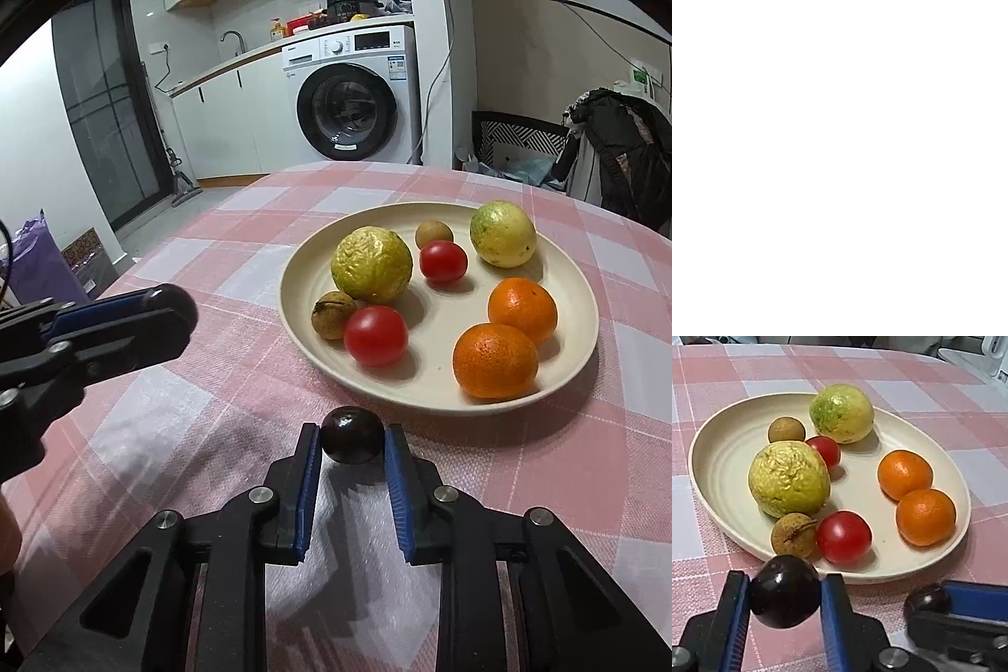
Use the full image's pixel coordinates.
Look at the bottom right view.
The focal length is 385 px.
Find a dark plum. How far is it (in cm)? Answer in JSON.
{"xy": [786, 600], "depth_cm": 12.4}
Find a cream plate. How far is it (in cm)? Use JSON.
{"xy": [727, 461], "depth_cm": 28.2}
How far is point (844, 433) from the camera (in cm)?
32.6
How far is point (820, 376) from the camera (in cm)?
44.6
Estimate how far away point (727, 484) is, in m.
0.27
